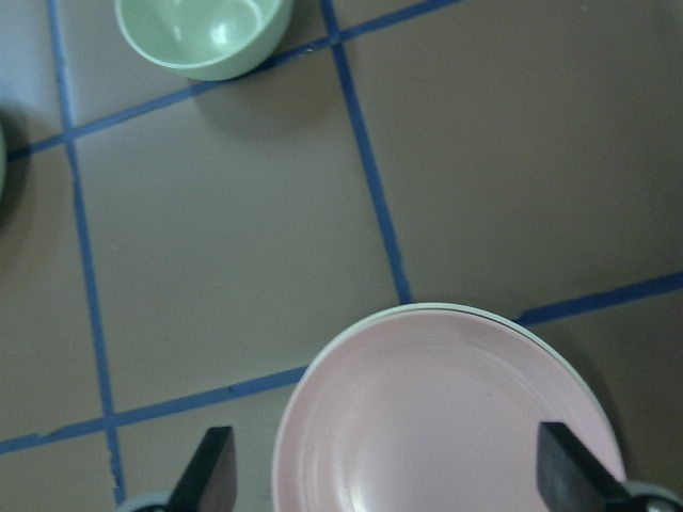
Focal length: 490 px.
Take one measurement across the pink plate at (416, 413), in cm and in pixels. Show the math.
True size ≈ 18.6 cm
Edge pixels: (287, 408), (600, 408)
Size in pixels = 600 - 287 = 313 px
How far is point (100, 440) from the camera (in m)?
0.375
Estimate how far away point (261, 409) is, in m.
0.352
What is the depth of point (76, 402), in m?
0.384
